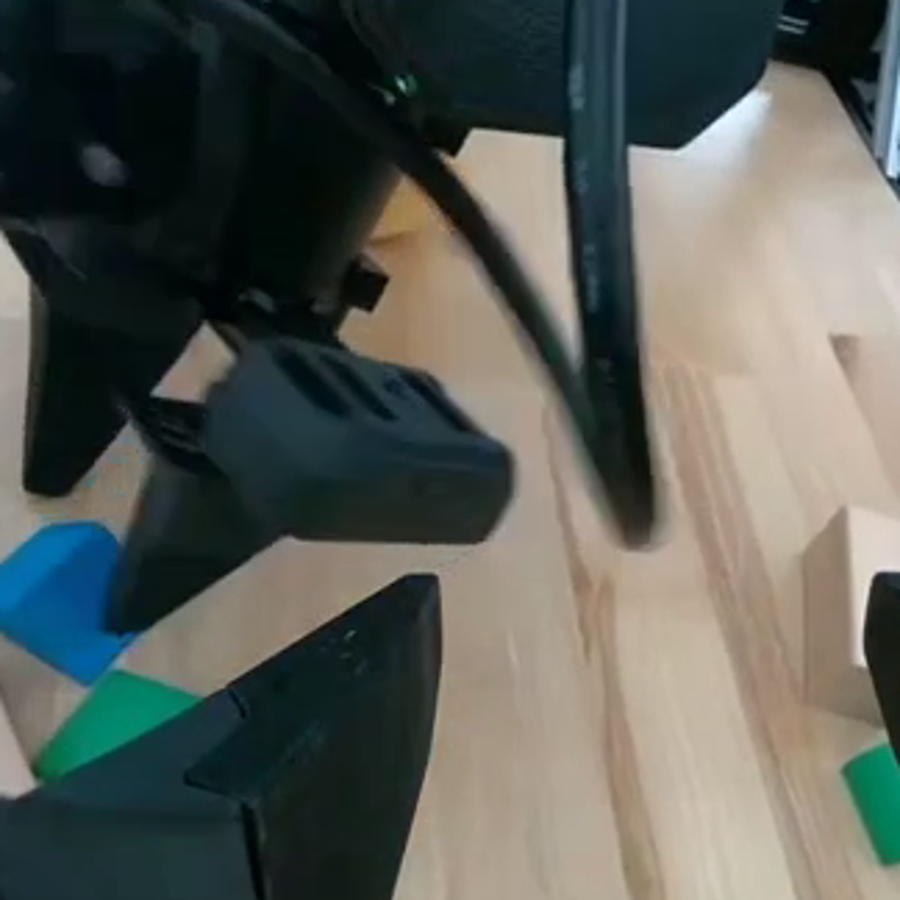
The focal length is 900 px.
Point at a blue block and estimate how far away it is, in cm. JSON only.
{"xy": [34, 601], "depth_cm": 21.4}
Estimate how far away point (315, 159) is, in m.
0.17
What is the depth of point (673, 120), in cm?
12.4
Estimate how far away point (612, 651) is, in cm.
26.7
